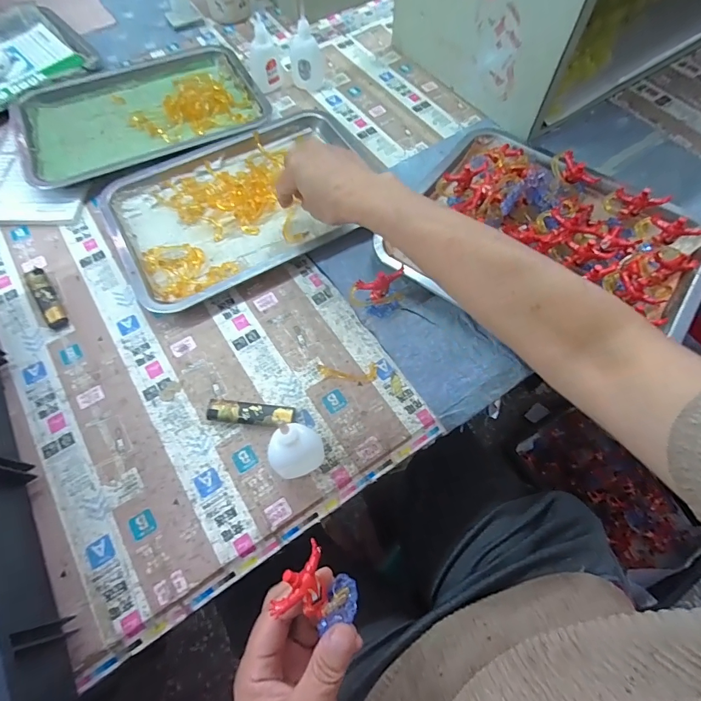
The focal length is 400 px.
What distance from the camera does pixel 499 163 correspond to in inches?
18.81

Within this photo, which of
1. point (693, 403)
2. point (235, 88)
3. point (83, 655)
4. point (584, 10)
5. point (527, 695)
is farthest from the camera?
point (235, 88)

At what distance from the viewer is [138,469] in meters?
0.354

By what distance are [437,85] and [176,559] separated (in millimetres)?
666

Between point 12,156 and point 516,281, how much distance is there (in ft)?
2.042

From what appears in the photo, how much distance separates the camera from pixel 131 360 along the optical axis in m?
0.399

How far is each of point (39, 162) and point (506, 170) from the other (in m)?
0.559

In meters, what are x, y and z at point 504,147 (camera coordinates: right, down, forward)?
(0.190, -0.249, 0.493)

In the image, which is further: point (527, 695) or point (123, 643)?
point (123, 643)

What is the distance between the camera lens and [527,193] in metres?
0.450

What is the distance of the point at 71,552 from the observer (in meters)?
0.326

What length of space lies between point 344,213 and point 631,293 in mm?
287

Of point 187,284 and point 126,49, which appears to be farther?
point 126,49

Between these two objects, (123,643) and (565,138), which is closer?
(123,643)

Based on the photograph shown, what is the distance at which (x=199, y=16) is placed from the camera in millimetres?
643

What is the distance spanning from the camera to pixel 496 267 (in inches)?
11.26

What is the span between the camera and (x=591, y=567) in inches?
17.39

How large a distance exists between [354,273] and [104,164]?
0.349 m

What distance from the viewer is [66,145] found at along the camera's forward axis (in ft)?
1.663

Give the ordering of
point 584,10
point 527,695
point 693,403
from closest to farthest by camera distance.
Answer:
point 693,403 < point 527,695 < point 584,10

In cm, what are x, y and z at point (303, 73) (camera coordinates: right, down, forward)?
(-6.6, -38.9, 56.3)

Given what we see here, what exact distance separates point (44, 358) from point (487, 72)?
0.617 meters

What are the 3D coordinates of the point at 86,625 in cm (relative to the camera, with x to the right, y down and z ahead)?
(-19.9, 20.8, 30.4)
